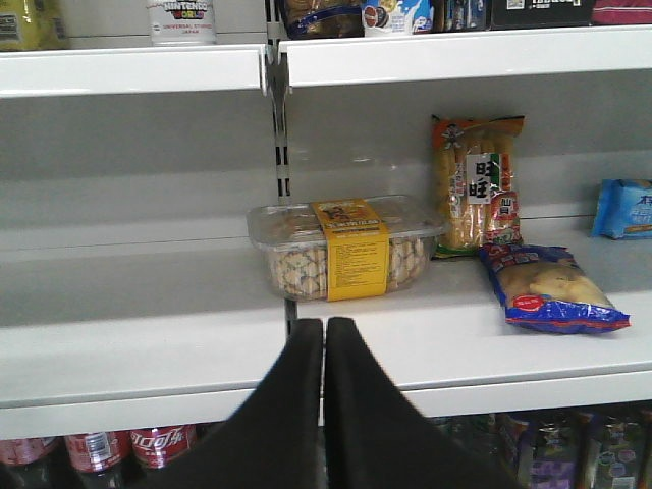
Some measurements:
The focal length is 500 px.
The horizontal and vertical correction to target the shelf lip at column 562, row 50 is 6.7 inches right and 2.5 inches up.
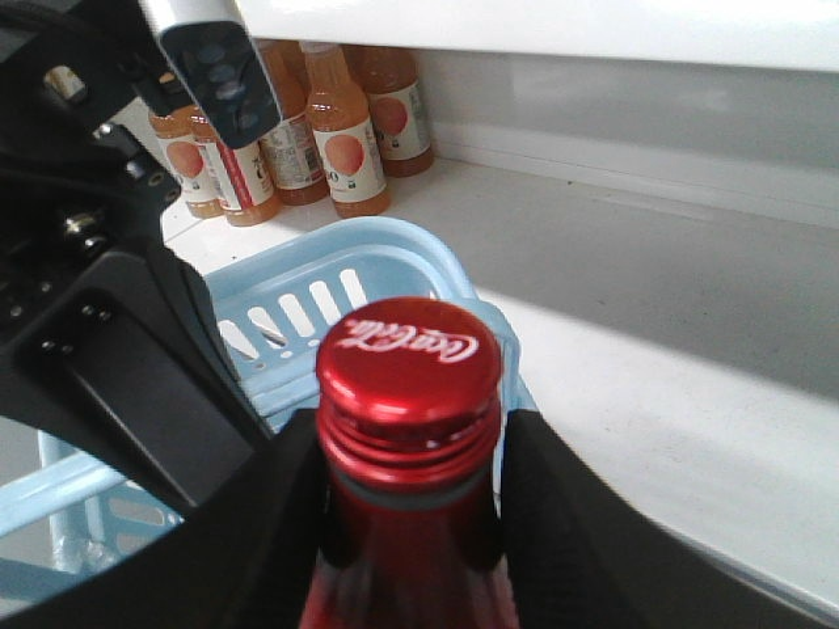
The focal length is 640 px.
The horizontal and vertical correction to target the shelf lip at column 781, row 36 is 4.0 inches right and 3.0 inches up.
